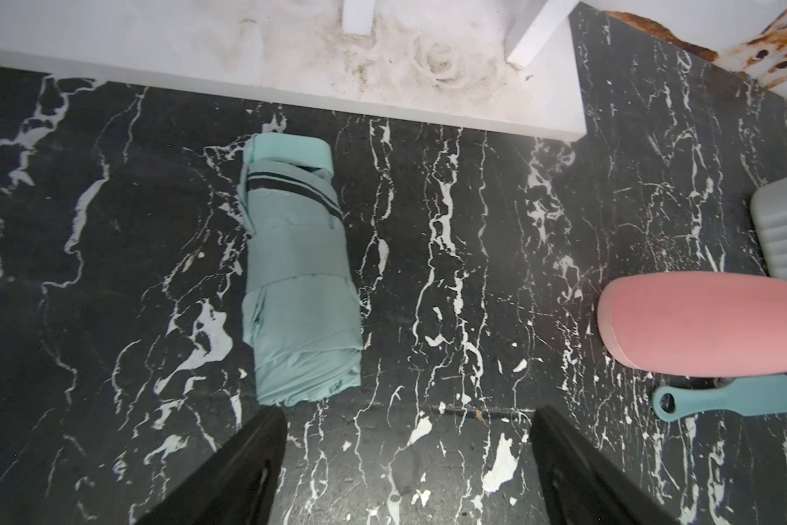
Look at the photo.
Operator question: is the teal cloth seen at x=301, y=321 on the right of the gripper?
no

how far do I still have to push forward to be even with the teal cloth
6.4 centimeters

